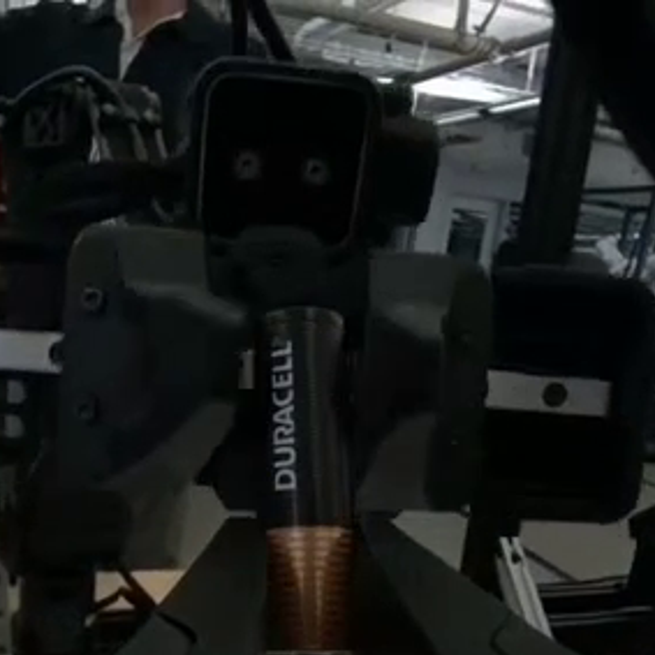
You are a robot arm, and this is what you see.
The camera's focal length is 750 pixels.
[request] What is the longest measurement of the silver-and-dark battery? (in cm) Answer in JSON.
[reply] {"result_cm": 4.8}
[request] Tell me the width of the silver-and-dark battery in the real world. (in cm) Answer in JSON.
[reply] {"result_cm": 1.1}
